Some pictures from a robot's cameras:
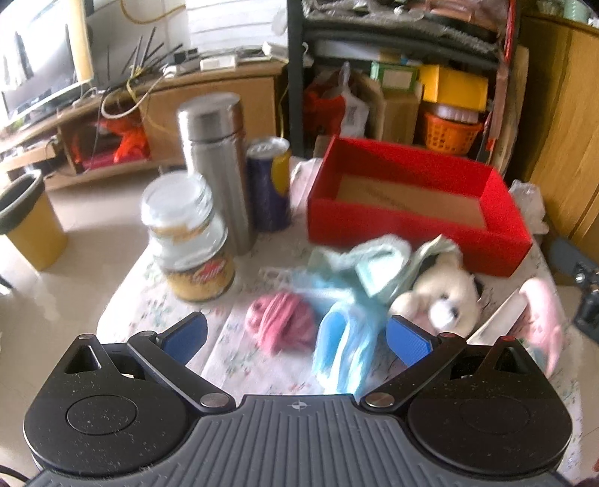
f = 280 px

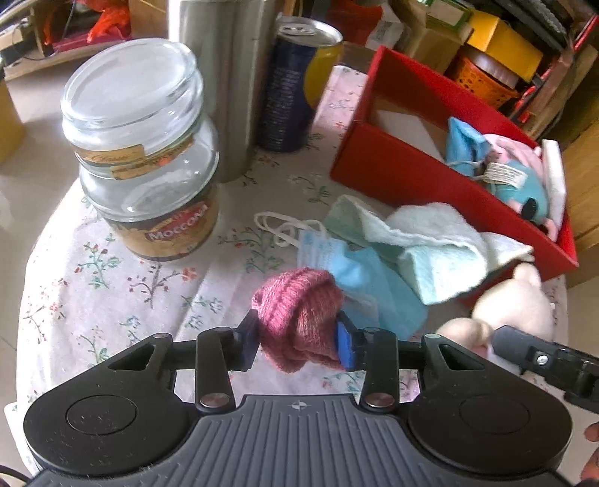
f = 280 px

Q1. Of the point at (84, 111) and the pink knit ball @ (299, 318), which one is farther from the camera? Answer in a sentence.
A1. It would be the pink knit ball @ (299, 318).

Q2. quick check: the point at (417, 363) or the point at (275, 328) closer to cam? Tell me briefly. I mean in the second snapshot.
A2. the point at (417, 363)

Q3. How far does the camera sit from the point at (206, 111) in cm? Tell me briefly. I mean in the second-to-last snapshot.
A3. Approximately 20.8 cm.

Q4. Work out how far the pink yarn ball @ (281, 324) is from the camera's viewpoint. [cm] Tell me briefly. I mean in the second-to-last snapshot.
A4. Depth: 22.6 cm.

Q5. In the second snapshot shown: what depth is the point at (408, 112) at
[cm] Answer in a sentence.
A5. That's 30.6 cm.

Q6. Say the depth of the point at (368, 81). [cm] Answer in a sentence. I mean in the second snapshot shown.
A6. It's roughly 20.6 cm from the lens.

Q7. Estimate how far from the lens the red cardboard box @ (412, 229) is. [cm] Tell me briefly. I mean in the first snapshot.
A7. Close to 29.1 cm.

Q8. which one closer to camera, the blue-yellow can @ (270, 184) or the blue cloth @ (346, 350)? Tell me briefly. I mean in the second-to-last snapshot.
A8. Should be the blue cloth.

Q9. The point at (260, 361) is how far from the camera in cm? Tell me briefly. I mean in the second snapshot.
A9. Approximately 17.4 cm.

